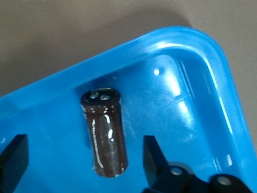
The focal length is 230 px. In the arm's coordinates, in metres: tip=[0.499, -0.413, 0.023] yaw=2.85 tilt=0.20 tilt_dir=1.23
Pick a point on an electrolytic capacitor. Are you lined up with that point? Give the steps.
Electrolytic capacitor: at (105, 137)
Going straight down, the gripper lands at: (87, 128)
Offset right in the picture ~ 0.014 m
Offset up in the picture ~ 0.009 m, after correcting for the viewing angle (in raw pixels, the point is below the landing spot)
Picture right, in the arm's axes = (cos(yaw), sin(yaw)) = (cos(2.85), sin(2.85)) = (-0.958, 0.287)
Picture up, in the arm's axes = (-sin(yaw), cos(yaw)) = (-0.287, -0.958)
Move = offset right * picture right + offset up * picture up = 0.014 * (-0.958, 0.287) + 0.009 * (-0.287, -0.958) = (-0.016, -0.005) m
New position = tip + move = (0.499, -0.413) + (-0.016, -0.005) = (0.483, -0.418) m
Distance to move = sqrt((-0.016)**2 + (-0.005)**2) = 0.017 m
Lined up (within 0.02 m)? 0.017 < 0.02, so yes
